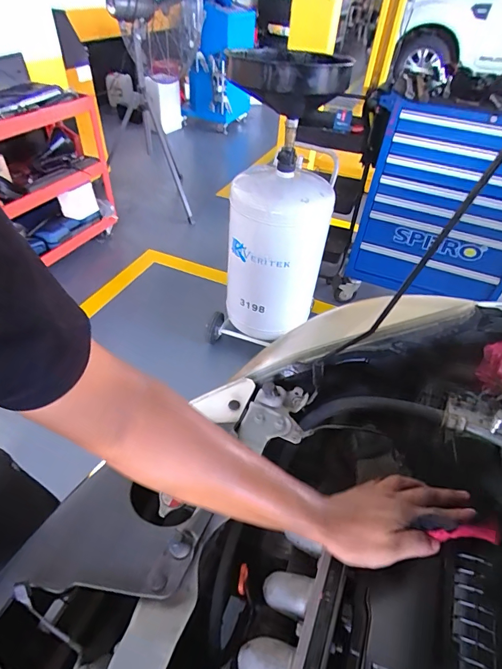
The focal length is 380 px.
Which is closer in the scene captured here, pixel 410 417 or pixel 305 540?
pixel 305 540

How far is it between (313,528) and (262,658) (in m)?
0.147

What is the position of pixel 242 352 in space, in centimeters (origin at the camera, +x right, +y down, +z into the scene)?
(-3.7, 7.9, 168.8)

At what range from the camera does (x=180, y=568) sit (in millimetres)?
446

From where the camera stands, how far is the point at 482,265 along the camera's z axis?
59.73 inches

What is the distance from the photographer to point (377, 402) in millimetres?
590

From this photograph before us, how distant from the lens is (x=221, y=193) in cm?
265.1

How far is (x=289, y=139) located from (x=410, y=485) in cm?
114.0

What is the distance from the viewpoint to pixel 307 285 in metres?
1.405

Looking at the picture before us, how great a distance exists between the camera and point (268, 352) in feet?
2.331

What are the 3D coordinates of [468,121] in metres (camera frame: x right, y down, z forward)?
(0.707, -0.693, 1.236)

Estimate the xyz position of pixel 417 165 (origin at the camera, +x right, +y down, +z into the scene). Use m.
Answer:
(0.608, -0.616, 1.387)

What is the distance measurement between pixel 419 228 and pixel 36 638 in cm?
164.1

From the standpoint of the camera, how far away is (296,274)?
1.346m

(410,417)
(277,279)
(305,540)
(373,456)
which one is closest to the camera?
(305,540)

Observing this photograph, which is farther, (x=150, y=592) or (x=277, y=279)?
(x=277, y=279)

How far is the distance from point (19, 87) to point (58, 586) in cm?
211.4

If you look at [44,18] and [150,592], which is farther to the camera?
[44,18]

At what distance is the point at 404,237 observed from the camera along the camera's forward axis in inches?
62.25

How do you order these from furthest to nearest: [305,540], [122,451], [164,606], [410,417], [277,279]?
1. [277,279]
2. [410,417]
3. [305,540]
4. [164,606]
5. [122,451]

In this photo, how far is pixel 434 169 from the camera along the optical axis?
1358 mm

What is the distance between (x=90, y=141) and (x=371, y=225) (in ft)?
5.044

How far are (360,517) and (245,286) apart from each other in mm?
1152
